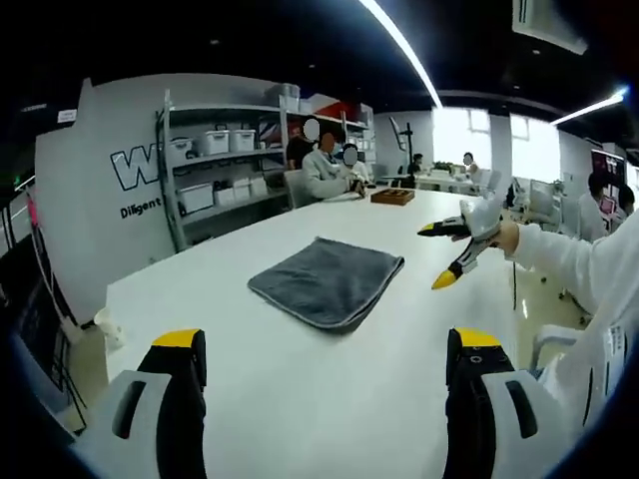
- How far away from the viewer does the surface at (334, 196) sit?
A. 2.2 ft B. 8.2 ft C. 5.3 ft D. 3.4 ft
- C
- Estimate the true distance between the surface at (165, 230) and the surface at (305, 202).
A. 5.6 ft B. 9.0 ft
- A
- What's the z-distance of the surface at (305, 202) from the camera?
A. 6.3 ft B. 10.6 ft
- A
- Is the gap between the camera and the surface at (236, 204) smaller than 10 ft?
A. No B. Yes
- B
